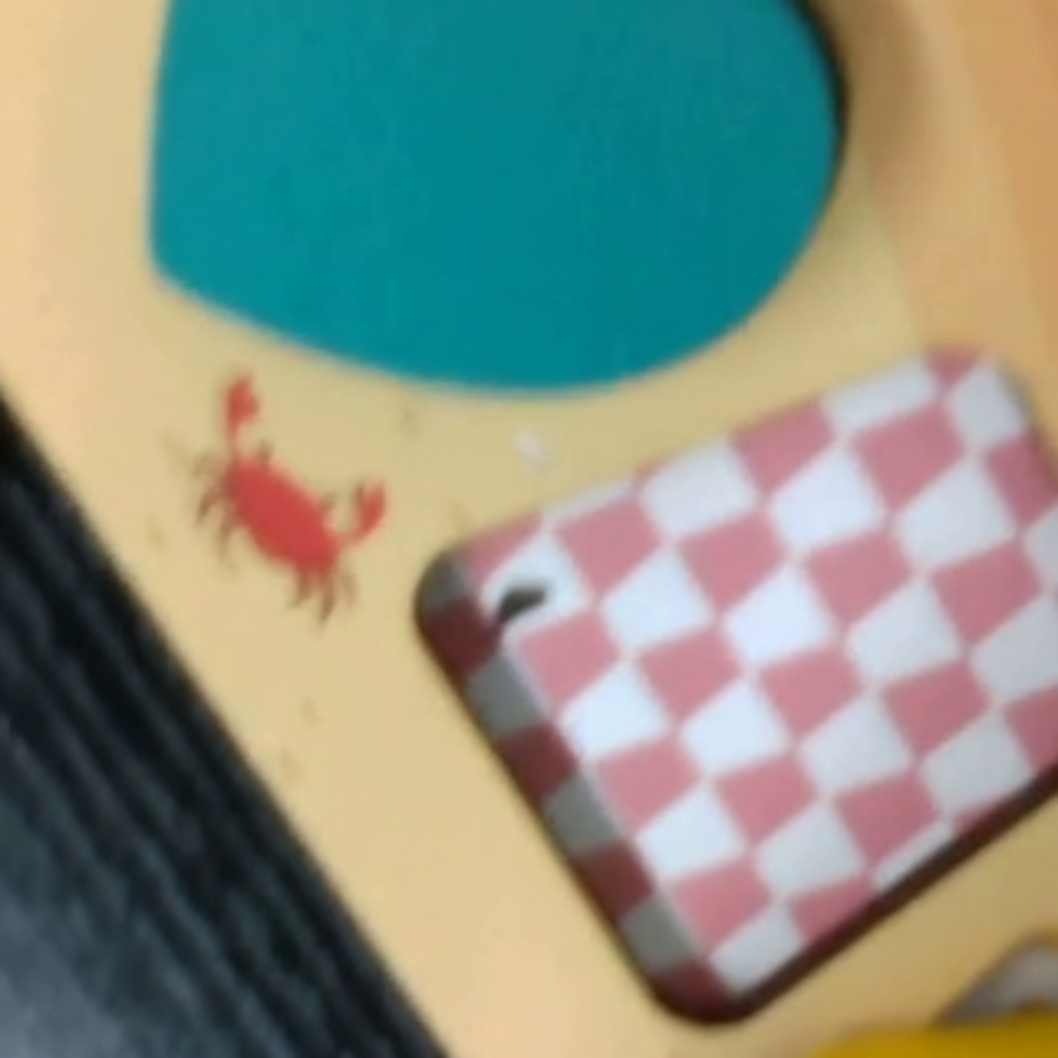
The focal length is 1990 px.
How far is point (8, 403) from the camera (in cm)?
12.0
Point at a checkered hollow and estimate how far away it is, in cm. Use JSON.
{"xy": [789, 660], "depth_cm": 11.5}
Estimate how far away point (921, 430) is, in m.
0.11
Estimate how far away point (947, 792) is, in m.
0.12
